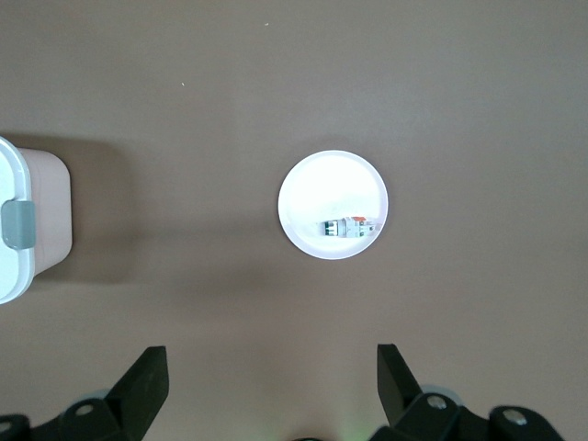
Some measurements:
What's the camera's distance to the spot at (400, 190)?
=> The camera is 0.611 m from the spot at (400, 190).
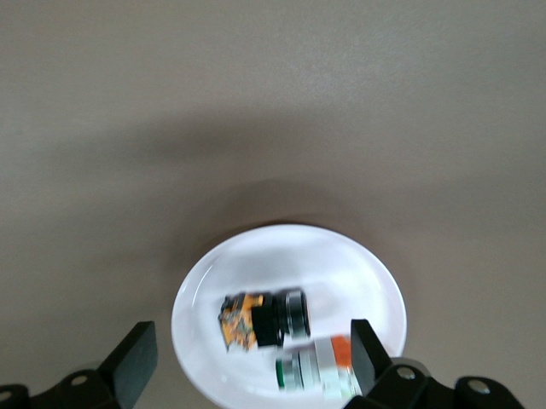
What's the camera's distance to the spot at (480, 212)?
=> The camera is 0.253 m from the spot at (480, 212).
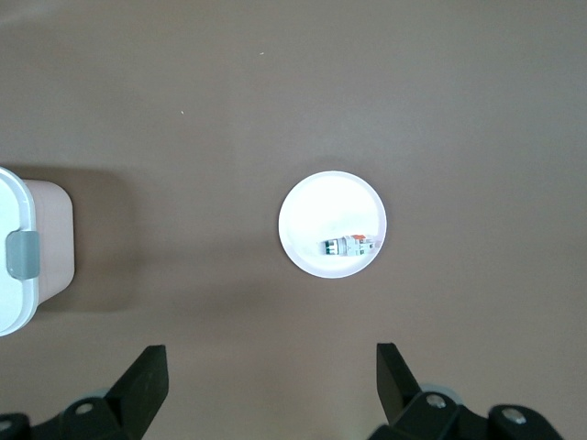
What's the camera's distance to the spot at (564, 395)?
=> The camera is 0.658 m from the spot at (564, 395).
